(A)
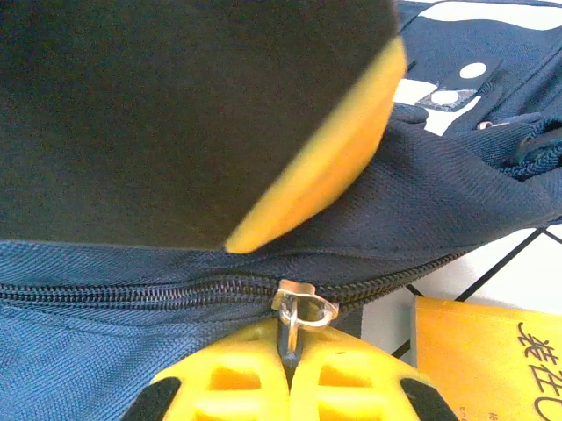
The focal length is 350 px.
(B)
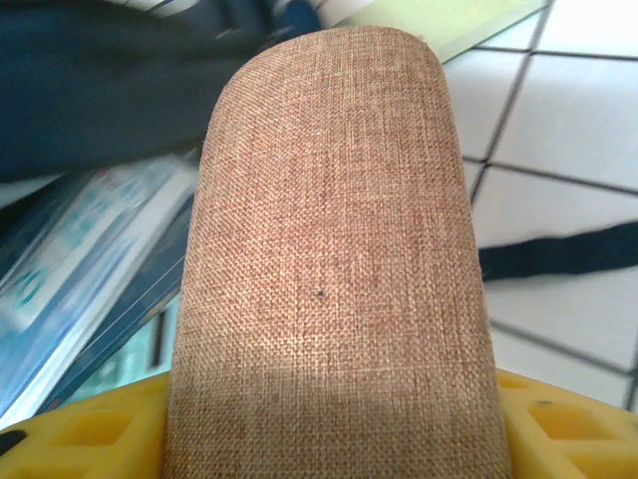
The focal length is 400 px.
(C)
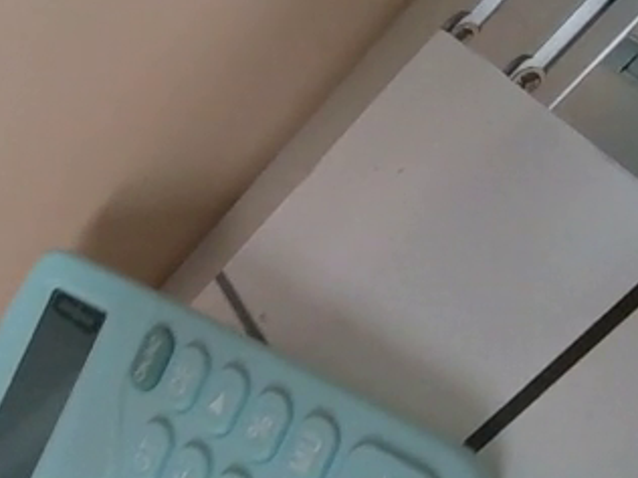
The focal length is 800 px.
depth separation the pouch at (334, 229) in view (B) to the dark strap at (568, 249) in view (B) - 14.6 cm
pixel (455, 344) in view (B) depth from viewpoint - 6.2 cm
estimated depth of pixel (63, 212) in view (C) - 24.8 cm
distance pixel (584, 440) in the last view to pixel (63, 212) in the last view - 16.6 cm
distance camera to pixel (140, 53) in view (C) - 23.0 cm
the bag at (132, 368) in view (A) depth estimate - 8.1 cm
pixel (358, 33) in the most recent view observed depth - 25.9 cm
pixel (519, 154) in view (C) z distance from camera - 19.8 cm
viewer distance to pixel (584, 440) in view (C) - 16.3 cm
